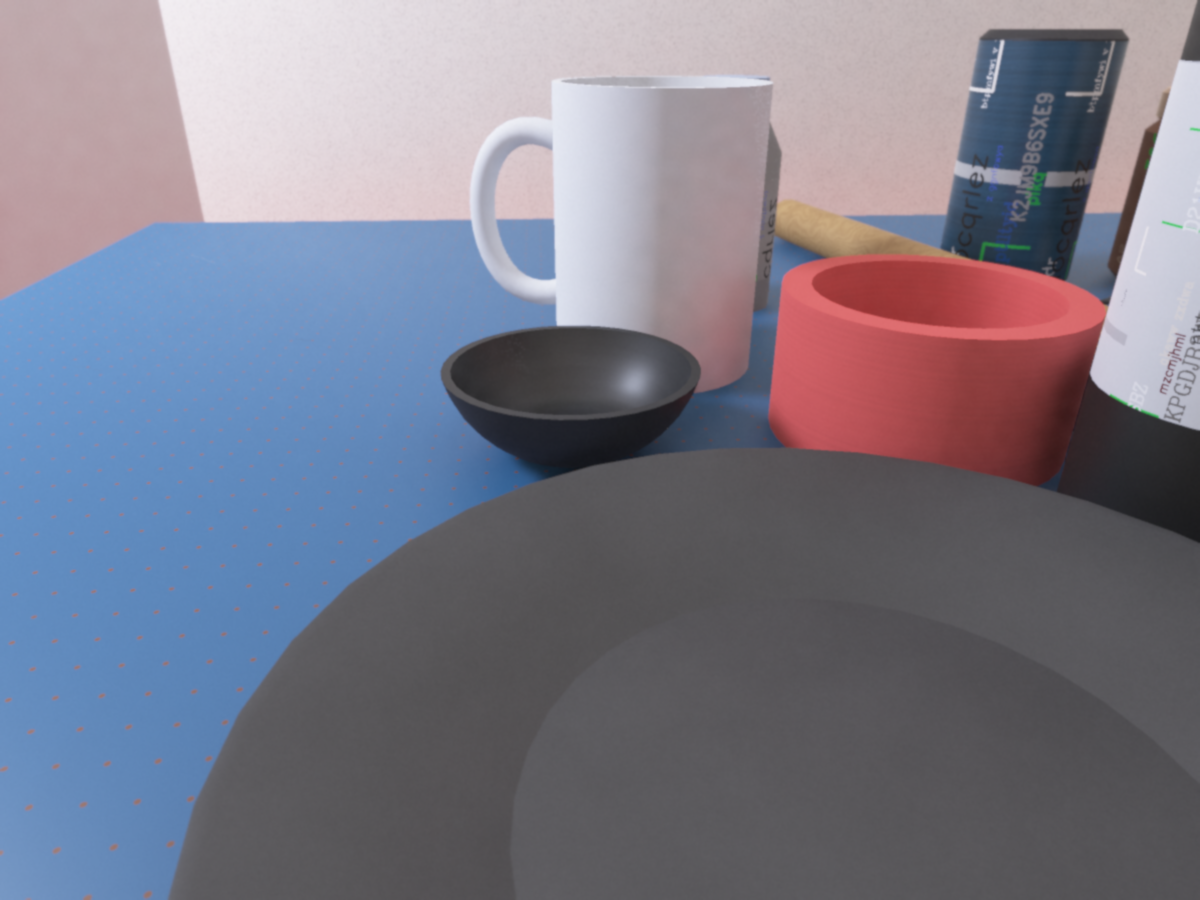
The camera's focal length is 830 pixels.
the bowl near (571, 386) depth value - 294mm.
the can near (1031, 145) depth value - 400mm.
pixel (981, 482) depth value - 208mm.
